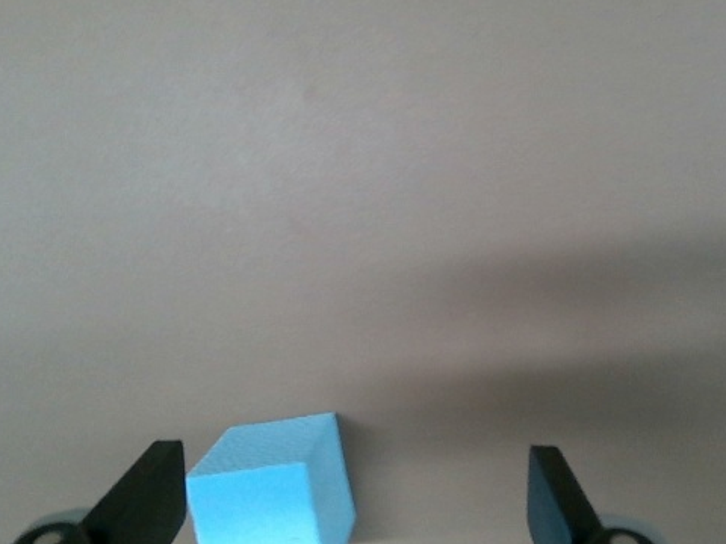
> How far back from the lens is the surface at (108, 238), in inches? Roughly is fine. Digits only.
13
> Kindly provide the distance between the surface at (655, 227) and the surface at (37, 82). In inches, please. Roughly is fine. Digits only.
13
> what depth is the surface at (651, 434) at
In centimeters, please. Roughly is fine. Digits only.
29
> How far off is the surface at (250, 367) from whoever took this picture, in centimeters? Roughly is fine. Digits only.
32
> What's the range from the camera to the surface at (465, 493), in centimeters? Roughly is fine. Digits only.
31
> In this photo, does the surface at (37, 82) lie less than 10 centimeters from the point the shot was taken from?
no
